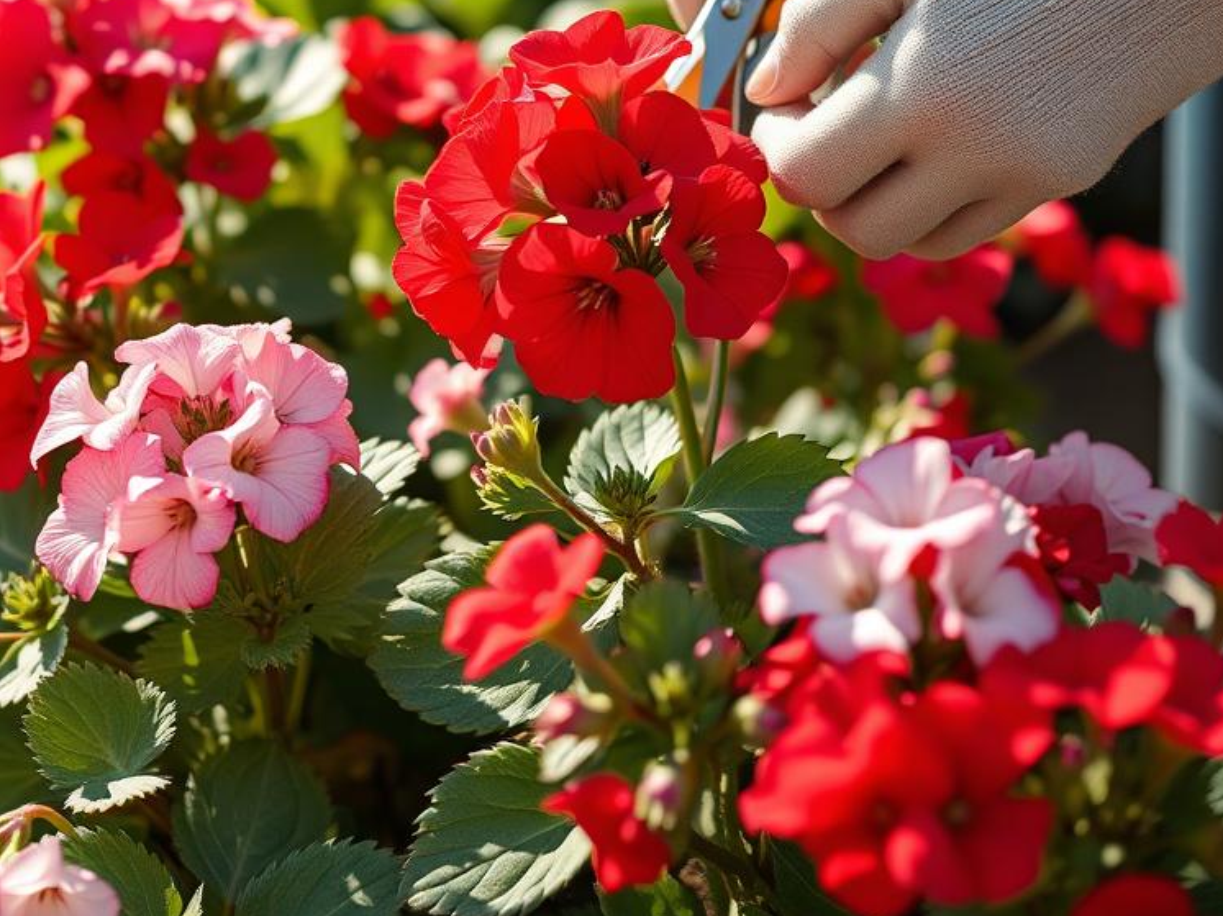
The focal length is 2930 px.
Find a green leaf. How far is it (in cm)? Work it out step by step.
Pixel: (443, 669)
Edges: (392, 602), (528, 720)
Apparent span = sqrt((528 - 392)^2 + (720 - 602)^2) = 180 px
Real span ≈ 5.2 cm
Depth = focal length * real span / apparent span = 2930 * 5.2 / 180 = 84.6 cm
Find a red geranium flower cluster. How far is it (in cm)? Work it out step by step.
Pixel: (586, 220)
Edges: (431, 326), (722, 123)
Apparent span = sqrt((722 - 431)^2 + (326 - 123)^2) = 355 px
Real span ≈ 9.6 cm
Depth = focal length * real span / apparent span = 2930 * 9.6 / 355 = 79.2 cm
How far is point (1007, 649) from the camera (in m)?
0.707
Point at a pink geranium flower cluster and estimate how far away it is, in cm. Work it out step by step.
Pixel: (190, 456)
Edges: (40, 548), (341, 367)
Apparent span = sqrt((341 - 40)^2 + (548 - 367)^2) = 351 px
Real span ≈ 9.8 cm
Depth = focal length * real span / apparent span = 2930 * 9.8 / 351 = 81.8 cm
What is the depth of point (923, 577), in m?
0.723
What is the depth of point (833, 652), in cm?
70.7
